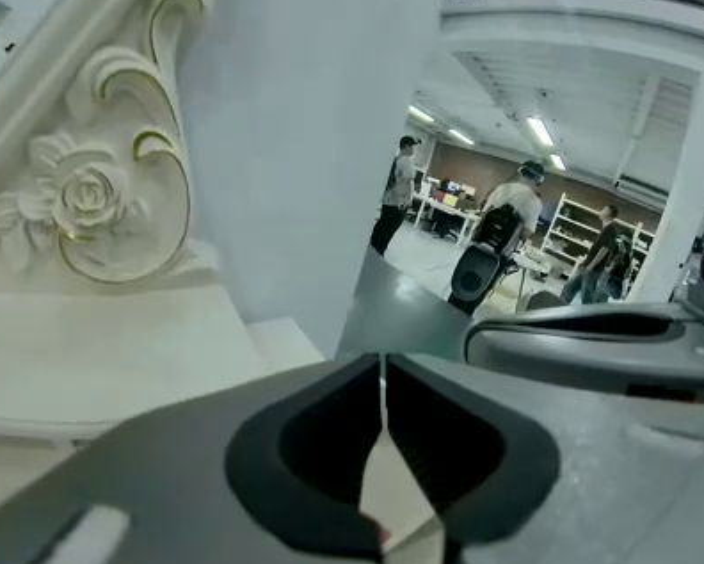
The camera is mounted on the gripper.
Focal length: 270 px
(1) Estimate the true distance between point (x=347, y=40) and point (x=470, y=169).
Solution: roughly 4845 mm
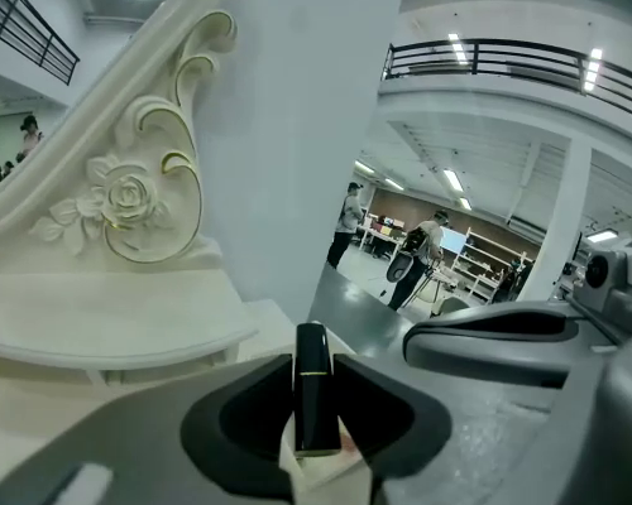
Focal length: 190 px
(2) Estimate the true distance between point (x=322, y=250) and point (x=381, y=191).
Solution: roughly 5023 mm
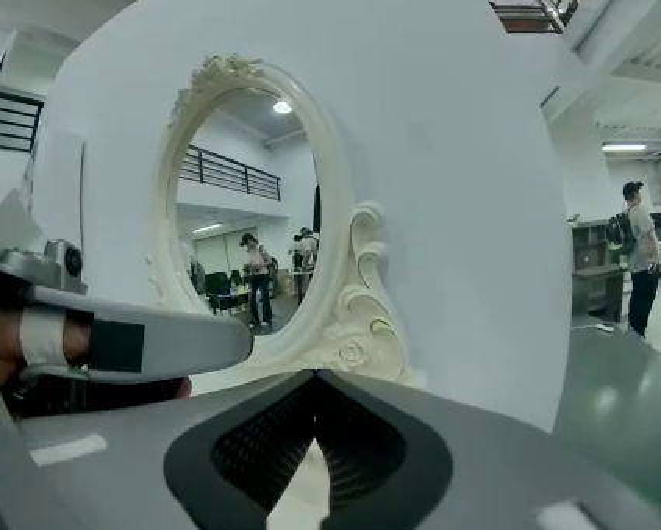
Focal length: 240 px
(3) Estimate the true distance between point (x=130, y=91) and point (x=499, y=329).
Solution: roughly 1436 mm
